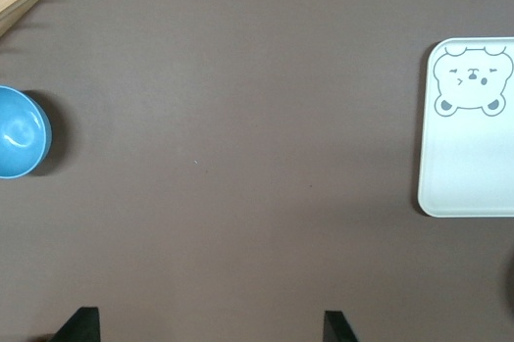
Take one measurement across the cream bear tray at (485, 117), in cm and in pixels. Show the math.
Real span ≈ 26.8 cm
Edge pixels: (482, 38), (482, 216)
Span in the image = 216 − 38 = 178 px
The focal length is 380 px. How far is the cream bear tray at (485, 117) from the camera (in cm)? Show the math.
Depth = focal length × real span ÷ span in the image = 380 × 26.8 ÷ 178 = 57.2 cm
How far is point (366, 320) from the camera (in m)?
0.634
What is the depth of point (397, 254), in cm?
61.3
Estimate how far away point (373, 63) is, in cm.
56.4
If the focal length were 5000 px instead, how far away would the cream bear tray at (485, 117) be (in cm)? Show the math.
Depth = focal length × real span ÷ span in the image = 5000 × 26.8 ÷ 178 = 752.8 cm
